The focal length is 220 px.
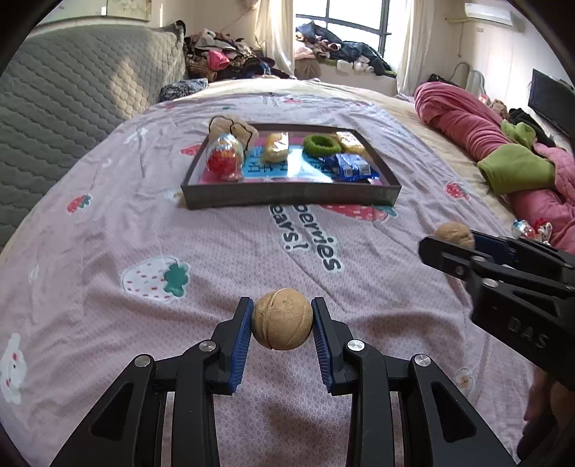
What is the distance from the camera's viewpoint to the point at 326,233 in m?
0.247

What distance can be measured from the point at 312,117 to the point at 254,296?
51.5 cm

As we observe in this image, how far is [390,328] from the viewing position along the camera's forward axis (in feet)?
0.522

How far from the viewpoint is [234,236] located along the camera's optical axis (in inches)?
9.39

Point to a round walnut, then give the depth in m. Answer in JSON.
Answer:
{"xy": [281, 319], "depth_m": 0.101}

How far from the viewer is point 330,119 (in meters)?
0.507

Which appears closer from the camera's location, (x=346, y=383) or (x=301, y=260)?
(x=346, y=383)

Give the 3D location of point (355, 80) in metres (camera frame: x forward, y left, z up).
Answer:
(2.110, -0.899, 2.083)

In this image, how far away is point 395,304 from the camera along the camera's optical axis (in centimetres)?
17.8

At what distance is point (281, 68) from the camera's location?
1.755 metres

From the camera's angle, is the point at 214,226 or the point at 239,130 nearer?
the point at 214,226

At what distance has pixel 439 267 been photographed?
11.6 cm

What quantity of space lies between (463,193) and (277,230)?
396 millimetres

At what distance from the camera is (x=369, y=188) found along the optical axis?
274mm

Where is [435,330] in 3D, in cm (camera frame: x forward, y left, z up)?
(15.6, -13.6, -7.6)

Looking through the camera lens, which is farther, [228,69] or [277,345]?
[228,69]

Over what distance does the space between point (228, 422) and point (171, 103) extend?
951mm

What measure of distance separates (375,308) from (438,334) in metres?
0.070

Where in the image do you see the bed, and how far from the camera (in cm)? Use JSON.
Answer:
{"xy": [151, 230], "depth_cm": 23.4}
